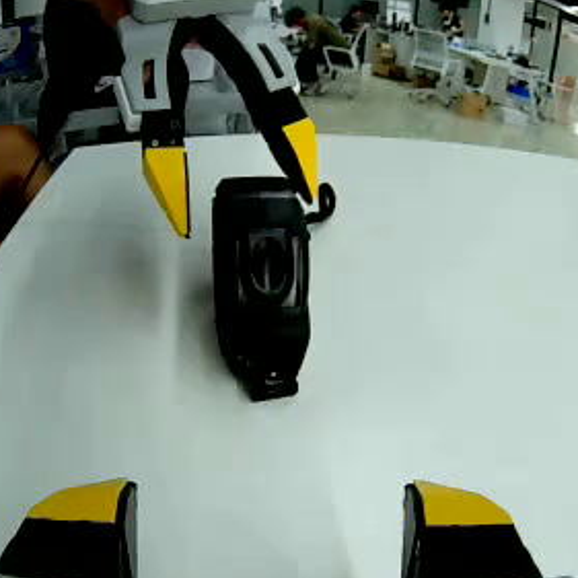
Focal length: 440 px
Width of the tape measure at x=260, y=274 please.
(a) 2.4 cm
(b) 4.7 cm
b
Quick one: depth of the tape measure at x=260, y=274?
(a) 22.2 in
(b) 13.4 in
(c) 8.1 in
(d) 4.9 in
c
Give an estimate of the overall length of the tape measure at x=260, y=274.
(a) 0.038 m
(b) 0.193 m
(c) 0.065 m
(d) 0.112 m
d
